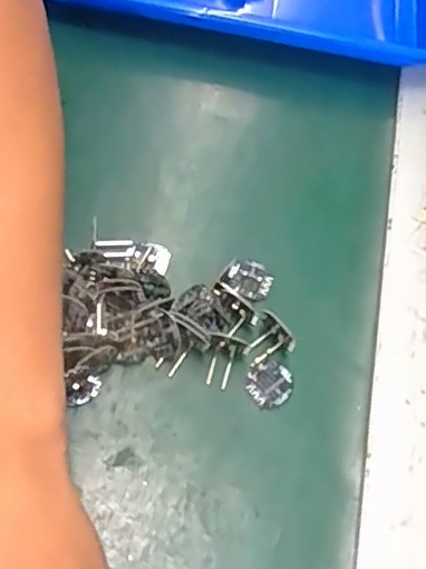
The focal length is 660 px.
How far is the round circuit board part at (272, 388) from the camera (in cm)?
33.0
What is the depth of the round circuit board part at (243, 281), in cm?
36.2
